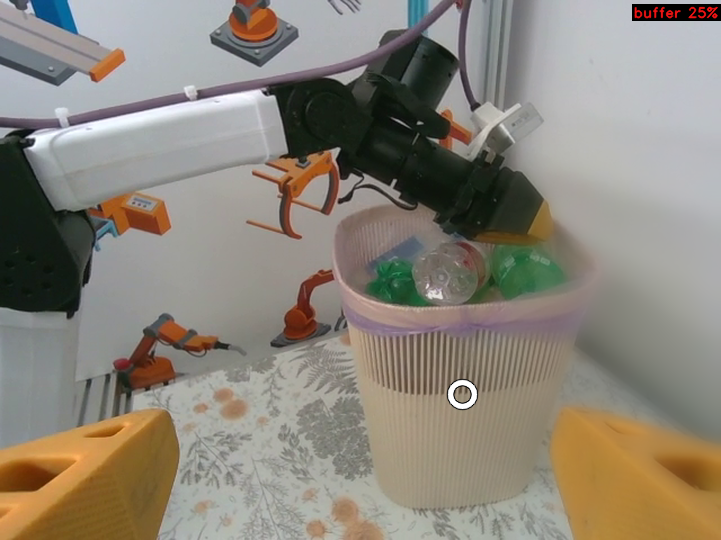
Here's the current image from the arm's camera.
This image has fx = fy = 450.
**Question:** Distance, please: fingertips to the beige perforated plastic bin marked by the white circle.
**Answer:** approx. 33.9 centimetres

